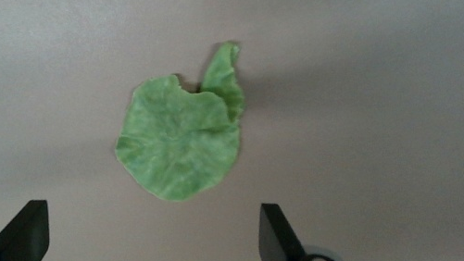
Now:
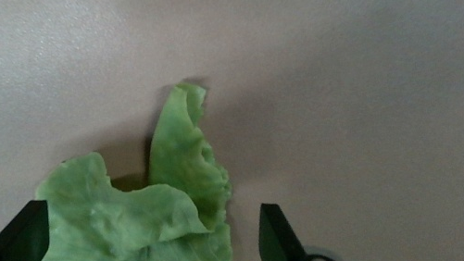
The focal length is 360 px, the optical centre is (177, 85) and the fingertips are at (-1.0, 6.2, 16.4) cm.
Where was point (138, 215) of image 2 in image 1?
[193, 109]
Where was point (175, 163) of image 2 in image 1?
[217, 83]
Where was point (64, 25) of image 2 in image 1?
[166, 4]
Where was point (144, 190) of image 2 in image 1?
[200, 94]
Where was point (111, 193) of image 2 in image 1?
[179, 96]
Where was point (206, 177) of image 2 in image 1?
[234, 93]
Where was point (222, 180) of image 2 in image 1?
[241, 98]
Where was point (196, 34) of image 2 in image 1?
[240, 18]
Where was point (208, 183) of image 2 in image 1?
[234, 97]
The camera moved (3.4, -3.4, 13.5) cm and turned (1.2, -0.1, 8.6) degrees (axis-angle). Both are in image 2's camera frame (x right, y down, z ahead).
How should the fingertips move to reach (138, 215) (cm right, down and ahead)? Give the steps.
Match in image 1: (193, 109)
Lens distortion: small
Corrected for the turn = (193, 109) rotated by (-1.2, 0.1, -8.6) degrees = (198, 114)
Disparity in y = 114 − 215 = -101 px
Pixels from centre = 114 − 85 = 29 px
Depth = (focal length × move down − pixels from centre × move ahead) ÷ disparity = (360 × (-3.4) − 29 × 13.5) ÷ (-101) = (-1224 − 391.5) ÷ (-101) = -1615.5 ÷ (-101) = 16.0 cm
Right of the camera = (x − centre x) × depth ÷ focal length = (138 − 177) × 16.0 ÷ 360 = -1.7 cm
Down from the camera = (y − centre y) × depth ÷ focal length = (215 − 85) × 16.0 ÷ 360 = 5.8 cm
Offset = (right, down, depth) − fingertips = (-1.7, 5.8, 16.0) − (-1.0, 6.2, 16.4) = (-0.7, -0.4, -0.4) cm
Between the fingers? yes
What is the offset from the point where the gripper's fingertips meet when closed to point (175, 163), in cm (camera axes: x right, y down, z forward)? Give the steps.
Match in image 1: (217, 83)
Lens distortion: small
Corrected for the turn = (217, 83) rotated by (-1.2, 0.1, -8.6) degrees = (217, 85)
Disparity in y = 85 − 163 = -78 px
Pixels from centre = 85 − 85 = 0 px
Depth = (focal length × move down − pixels from centre × move ahead) ÷ disparity = (360 × (-3.4) − 0 × 13.5) ÷ (-78) = (-1224 − 0) ÷ (-78) = -1224 ÷ (-78) = 15.7 cm
Right of the camera = (x − centre x) × depth ÷ focal length = (175 − 177) × 15.7 ÷ 360 = -0.1 cm
Down from the camera = (y − centre y) × depth ÷ focal length = (163 − 85) × 15.7 ÷ 360 = 3.4 cm
Offset = (right, down, depth) − fingertips = (-0.1, 3.4, 15.7) − (-1.0, 6.2, 16.4) = (0.9, -2.8, -0.7) cm
Between the fingers? no
